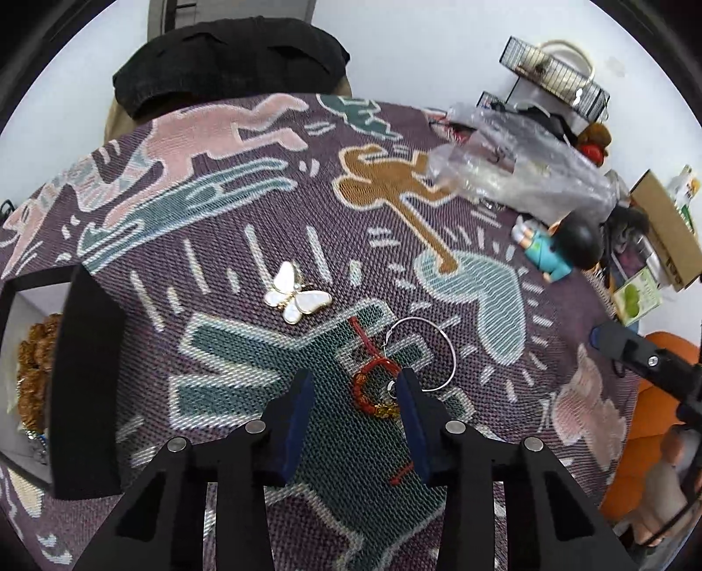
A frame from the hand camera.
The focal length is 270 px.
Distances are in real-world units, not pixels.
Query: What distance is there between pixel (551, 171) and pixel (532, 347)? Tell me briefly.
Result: Roughly 25.7 centimeters in a straight line.
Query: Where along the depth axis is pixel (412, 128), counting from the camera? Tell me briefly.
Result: 35.3 centimeters or so.
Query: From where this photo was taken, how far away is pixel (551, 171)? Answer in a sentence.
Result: It's 26.0 centimeters away.
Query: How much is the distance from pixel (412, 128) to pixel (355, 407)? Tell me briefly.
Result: Estimated: 40.6 centimeters.
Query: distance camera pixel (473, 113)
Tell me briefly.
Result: Maybe 27.4 centimeters.
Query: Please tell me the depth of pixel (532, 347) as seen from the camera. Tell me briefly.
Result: Maybe 19.1 centimeters.
